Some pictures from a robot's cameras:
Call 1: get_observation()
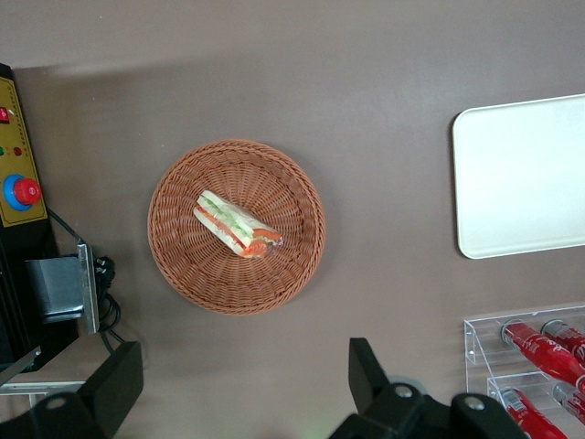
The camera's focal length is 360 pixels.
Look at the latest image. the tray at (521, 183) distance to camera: 63 centimetres
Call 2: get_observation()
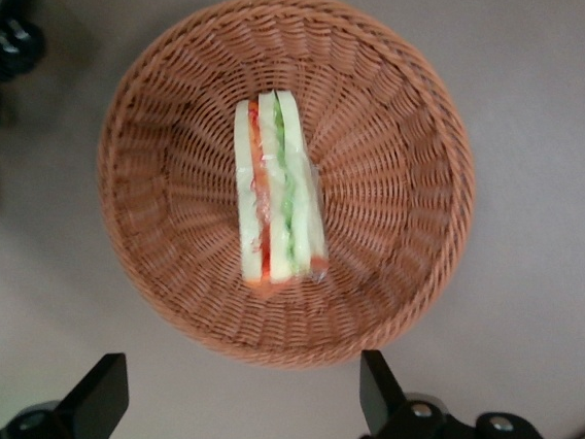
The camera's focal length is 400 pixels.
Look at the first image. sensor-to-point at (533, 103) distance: 61 centimetres
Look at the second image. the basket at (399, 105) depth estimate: 30 centimetres
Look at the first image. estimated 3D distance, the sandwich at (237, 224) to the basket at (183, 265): 16 centimetres
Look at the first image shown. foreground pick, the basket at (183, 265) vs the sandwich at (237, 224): The sandwich
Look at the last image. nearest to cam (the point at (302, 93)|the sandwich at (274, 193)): The sandwich at (274, 193)
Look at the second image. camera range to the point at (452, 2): 30 centimetres
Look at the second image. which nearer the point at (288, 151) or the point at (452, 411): The point at (288, 151)
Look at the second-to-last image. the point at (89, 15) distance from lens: 58 centimetres
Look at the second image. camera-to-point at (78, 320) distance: 44 centimetres
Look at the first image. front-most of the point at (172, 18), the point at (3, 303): The point at (3, 303)
